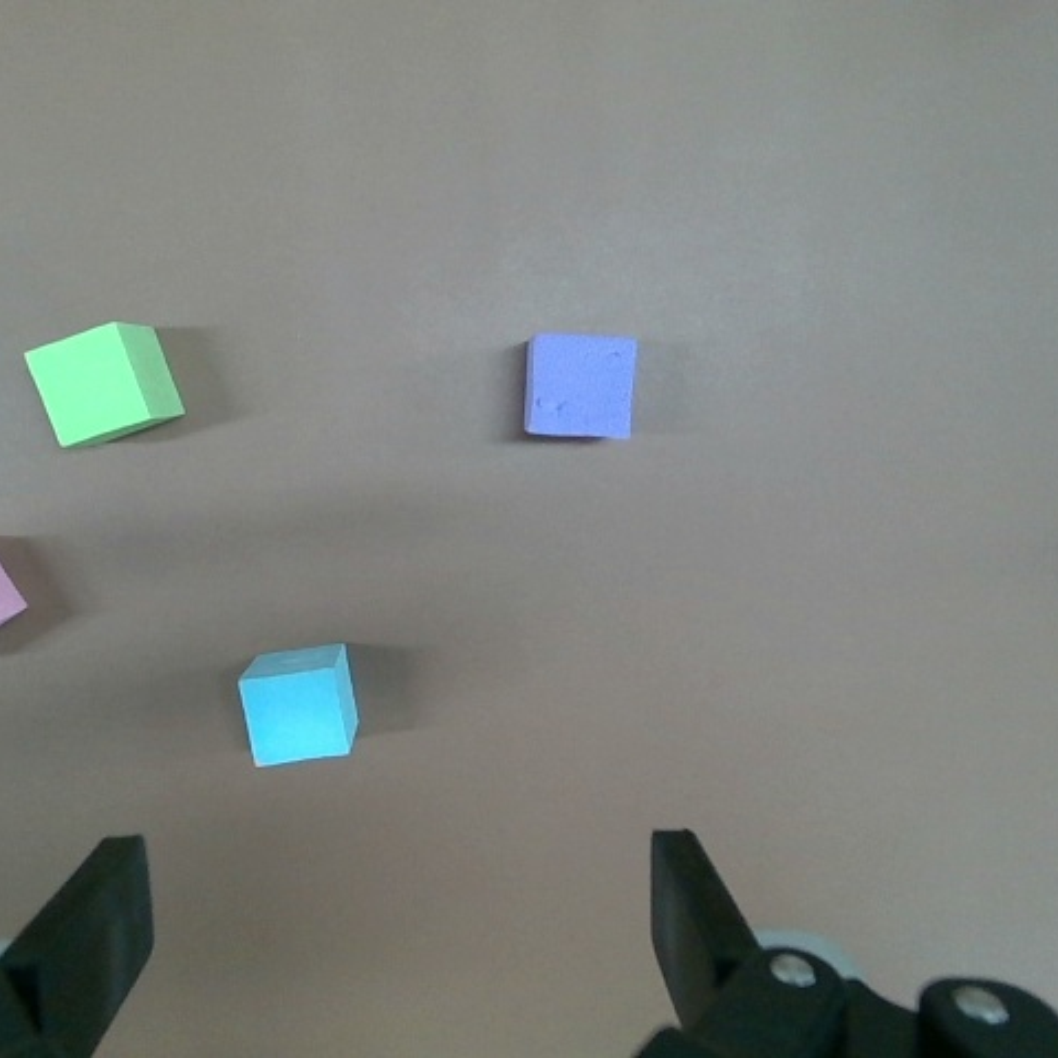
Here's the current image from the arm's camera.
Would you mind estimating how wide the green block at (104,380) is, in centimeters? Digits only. 7.7
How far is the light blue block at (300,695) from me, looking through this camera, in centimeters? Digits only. 53.0
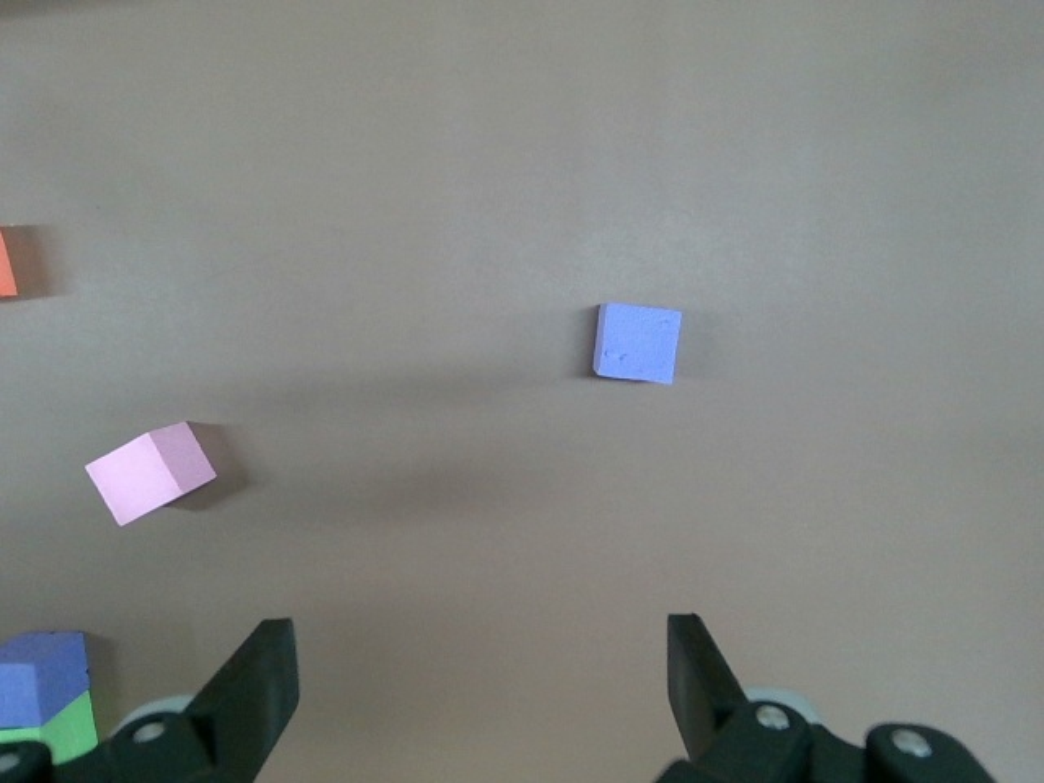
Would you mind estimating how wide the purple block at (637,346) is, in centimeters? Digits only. 6.2
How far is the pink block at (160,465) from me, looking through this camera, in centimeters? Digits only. 52.1
